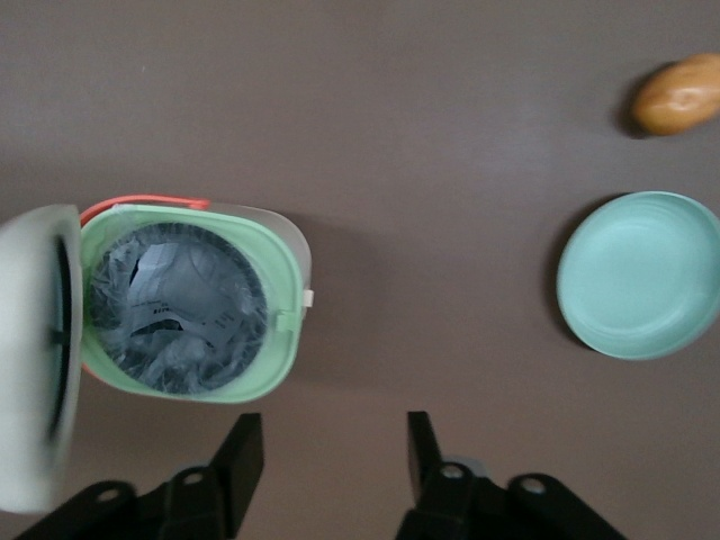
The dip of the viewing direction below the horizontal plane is 78 degrees.
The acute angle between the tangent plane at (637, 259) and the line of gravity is 89 degrees.
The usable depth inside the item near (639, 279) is 1.4 cm.
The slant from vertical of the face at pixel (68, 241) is 7 degrees.
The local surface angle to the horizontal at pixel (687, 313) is 20 degrees.
